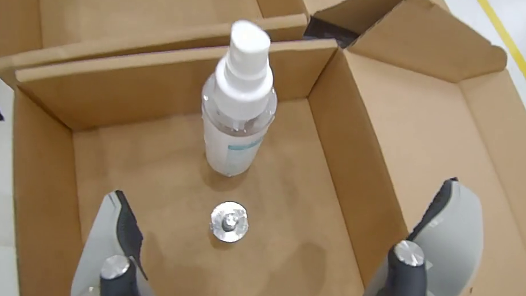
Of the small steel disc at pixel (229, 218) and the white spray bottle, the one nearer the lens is the white spray bottle.
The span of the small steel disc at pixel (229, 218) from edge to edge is 2.8 cm.
